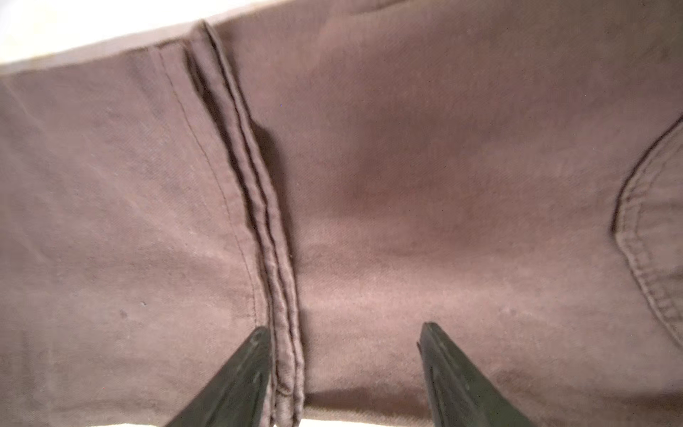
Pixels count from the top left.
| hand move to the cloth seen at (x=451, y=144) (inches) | right by 2.1, then up by 2.4, then forward by 2.4 |
